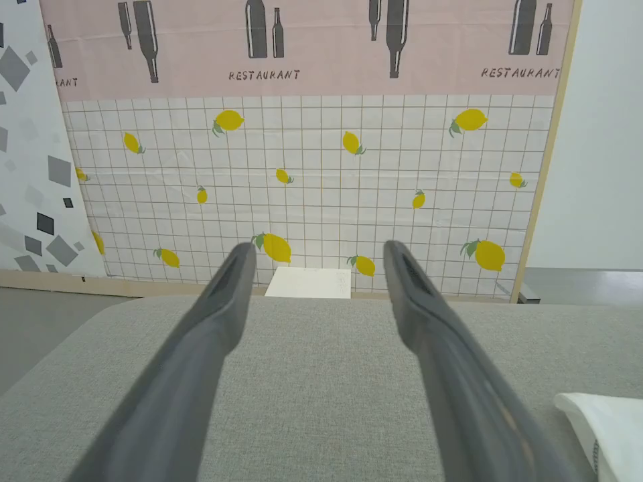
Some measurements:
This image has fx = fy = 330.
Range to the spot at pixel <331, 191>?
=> 0.899 m
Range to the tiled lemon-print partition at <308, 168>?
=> 0.877 m
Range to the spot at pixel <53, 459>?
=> 0.238 m
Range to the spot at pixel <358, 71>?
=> 0.775 m
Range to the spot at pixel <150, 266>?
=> 1.044 m
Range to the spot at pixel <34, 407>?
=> 0.286 m
